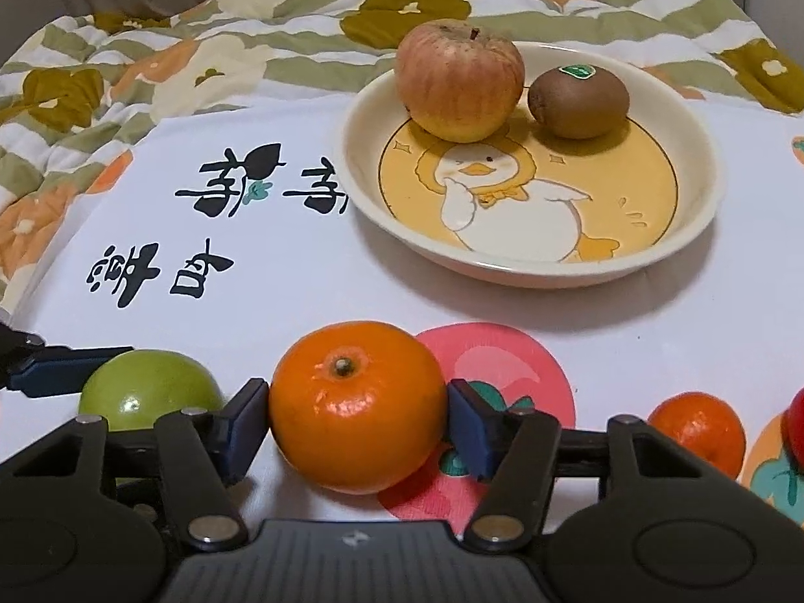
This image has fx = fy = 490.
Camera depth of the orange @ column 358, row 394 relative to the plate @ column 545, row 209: closer.
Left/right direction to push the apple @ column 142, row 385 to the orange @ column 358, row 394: right.
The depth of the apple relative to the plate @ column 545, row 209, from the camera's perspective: closer.
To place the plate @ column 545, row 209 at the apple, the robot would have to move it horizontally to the left in the image.
